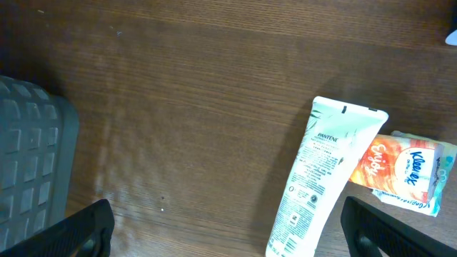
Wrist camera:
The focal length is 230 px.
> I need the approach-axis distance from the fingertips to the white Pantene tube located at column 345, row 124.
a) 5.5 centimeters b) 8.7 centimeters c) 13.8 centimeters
c) 13.8 centimeters
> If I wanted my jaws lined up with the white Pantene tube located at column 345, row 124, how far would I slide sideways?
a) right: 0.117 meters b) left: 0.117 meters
a) right: 0.117 meters
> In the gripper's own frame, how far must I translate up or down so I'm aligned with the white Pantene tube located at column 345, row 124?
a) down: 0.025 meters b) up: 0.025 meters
a) down: 0.025 meters
